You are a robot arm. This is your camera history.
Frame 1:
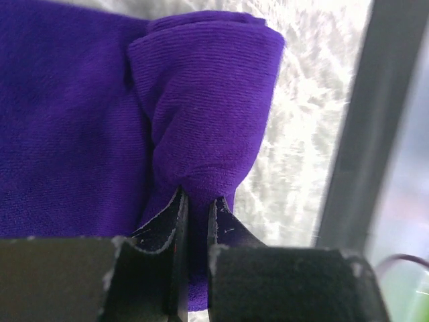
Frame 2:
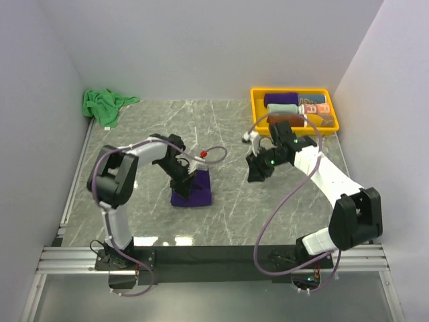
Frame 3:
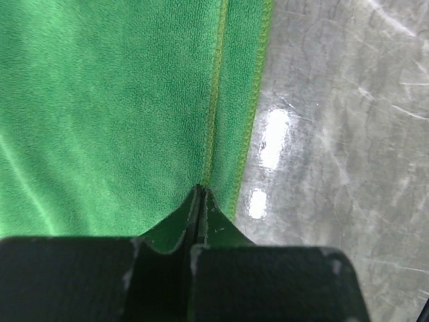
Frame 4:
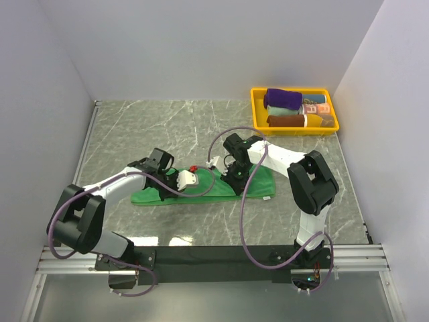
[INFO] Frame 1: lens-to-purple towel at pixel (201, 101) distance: 11.5 centimeters
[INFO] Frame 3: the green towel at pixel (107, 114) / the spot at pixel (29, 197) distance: 7.8 centimeters
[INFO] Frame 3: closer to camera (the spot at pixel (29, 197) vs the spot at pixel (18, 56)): the spot at pixel (18, 56)
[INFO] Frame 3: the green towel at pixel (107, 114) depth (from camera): 15.2 centimeters
